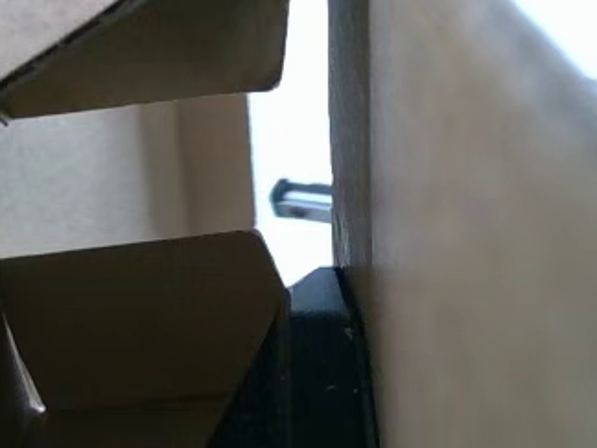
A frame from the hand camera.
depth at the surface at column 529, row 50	5.5cm.
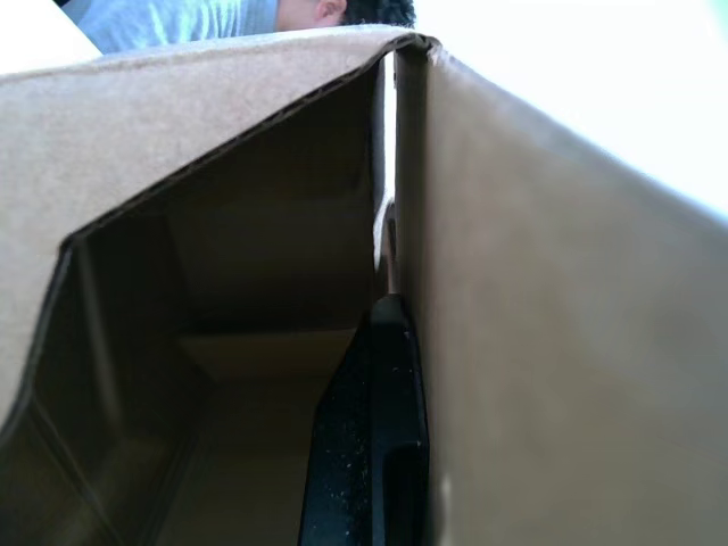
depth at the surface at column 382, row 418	6.4cm.
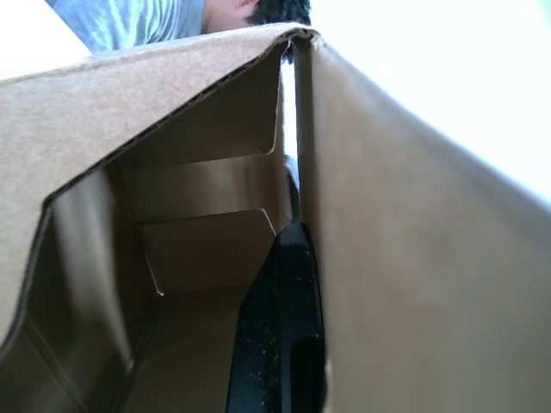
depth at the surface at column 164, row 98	5.0cm.
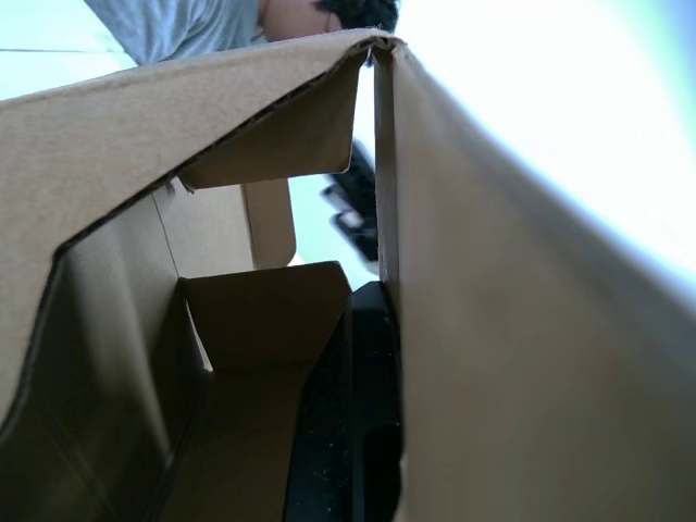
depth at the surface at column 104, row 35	60.6cm.
